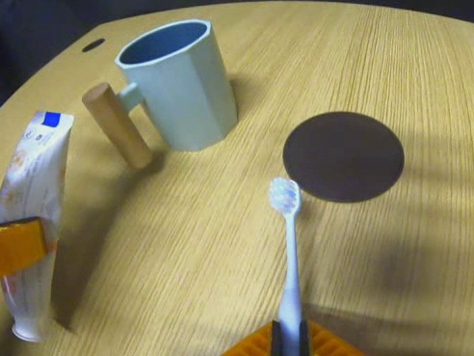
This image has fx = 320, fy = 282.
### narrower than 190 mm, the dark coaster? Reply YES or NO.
YES

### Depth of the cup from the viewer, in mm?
178 mm

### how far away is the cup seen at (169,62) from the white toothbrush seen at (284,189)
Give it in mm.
123 mm

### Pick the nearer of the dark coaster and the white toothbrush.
the white toothbrush

